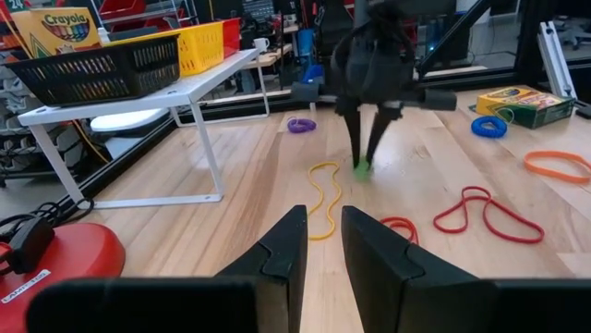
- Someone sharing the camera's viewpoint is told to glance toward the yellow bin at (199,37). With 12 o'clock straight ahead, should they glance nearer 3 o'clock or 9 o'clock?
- 9 o'clock
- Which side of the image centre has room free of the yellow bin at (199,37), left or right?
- right
